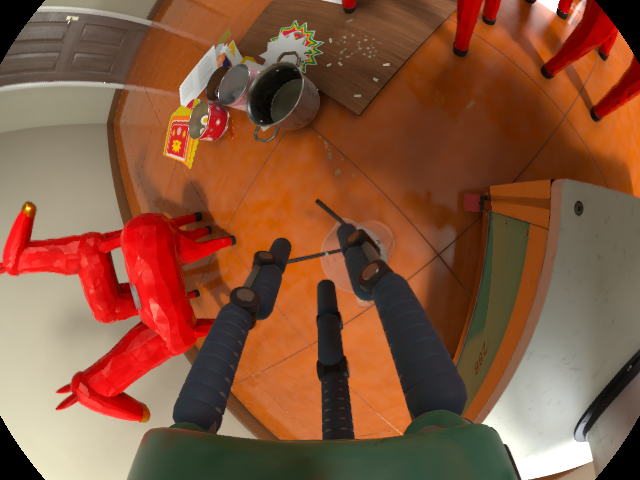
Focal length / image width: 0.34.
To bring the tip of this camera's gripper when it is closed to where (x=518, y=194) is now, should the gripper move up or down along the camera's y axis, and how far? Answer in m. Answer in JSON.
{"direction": "up", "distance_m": 0.066}

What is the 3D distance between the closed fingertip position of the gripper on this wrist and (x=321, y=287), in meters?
0.02

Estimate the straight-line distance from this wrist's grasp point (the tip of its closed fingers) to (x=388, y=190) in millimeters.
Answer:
343

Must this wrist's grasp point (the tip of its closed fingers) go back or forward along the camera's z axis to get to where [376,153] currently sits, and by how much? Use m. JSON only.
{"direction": "forward", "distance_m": 0.277}

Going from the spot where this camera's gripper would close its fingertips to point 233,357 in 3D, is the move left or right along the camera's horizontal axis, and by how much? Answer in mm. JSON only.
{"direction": "left", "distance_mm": 30}

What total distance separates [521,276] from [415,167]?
0.32 metres

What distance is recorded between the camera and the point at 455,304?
1.376 feet

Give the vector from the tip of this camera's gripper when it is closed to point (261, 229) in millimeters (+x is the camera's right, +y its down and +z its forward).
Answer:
(-173, -49, 472)

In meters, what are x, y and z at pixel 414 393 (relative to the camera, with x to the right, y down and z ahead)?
(0.022, 0.036, 0.040)

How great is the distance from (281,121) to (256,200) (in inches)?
10.50

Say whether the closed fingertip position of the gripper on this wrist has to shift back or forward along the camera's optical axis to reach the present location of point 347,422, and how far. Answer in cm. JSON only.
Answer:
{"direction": "back", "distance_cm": 8.6}

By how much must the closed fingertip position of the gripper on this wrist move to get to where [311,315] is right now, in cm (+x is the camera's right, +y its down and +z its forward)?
(-2.3, 20.2, 44.8)

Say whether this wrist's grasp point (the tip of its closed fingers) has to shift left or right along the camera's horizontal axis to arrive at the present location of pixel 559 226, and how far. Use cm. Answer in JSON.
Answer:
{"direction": "right", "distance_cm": 17.2}

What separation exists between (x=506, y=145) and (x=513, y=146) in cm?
1.7

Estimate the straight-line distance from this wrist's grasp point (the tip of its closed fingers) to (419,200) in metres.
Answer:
0.34

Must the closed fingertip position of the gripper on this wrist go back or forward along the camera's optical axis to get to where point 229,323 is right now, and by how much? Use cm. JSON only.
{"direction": "back", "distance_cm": 8.8}

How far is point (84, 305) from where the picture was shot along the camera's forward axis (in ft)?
2.36

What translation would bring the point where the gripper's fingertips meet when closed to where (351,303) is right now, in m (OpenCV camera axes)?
(0.082, 0.145, 0.379)

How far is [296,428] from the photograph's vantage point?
2.731 ft

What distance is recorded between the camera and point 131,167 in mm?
1225
